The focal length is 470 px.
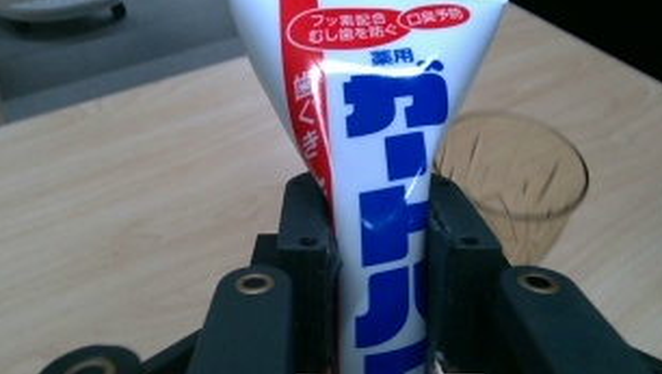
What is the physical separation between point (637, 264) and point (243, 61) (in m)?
0.38

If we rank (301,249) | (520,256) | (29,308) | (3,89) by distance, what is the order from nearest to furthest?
(301,249), (520,256), (29,308), (3,89)

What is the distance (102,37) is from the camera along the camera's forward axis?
1.68m

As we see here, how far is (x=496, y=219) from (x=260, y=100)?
274 millimetres

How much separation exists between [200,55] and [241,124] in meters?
1.32

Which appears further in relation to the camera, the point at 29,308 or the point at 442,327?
the point at 29,308

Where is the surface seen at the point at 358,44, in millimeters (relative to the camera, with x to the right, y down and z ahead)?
(5, -26, 87)

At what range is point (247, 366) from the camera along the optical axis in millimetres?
54

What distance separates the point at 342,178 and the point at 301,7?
3.3 centimetres

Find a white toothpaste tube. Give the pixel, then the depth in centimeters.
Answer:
(379,141), 8.8 centimeters

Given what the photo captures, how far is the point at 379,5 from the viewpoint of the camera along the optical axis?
0.290 ft

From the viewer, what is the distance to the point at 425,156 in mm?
90

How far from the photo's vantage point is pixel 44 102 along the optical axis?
1.41 meters

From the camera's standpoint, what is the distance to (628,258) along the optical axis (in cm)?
31.9

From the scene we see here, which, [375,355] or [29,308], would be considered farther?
[29,308]

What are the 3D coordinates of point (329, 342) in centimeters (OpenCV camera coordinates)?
(0.0, 2.8, 8.4)

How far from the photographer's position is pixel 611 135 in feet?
1.34

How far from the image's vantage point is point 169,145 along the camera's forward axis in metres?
0.39
